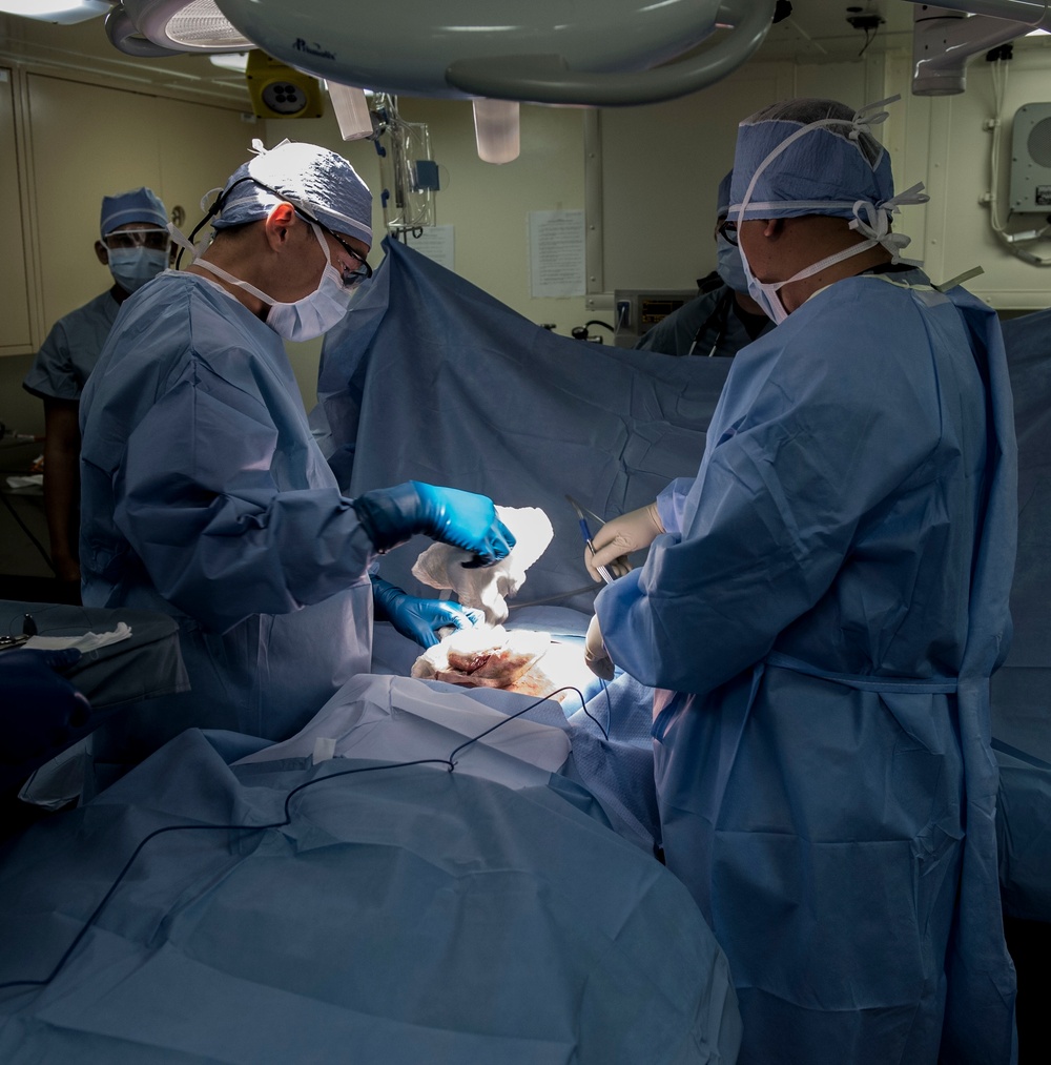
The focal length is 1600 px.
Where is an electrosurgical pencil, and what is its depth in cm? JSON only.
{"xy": [588, 538], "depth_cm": 230.2}
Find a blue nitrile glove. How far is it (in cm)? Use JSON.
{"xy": [434, 518], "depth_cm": 199.9}
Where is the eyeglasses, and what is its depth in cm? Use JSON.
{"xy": [309, 217], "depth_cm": 206.4}
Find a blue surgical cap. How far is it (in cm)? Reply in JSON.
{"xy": [809, 161], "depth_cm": 183.2}
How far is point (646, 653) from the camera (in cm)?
186.1
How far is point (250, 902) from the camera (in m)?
1.50
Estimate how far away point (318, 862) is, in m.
1.56
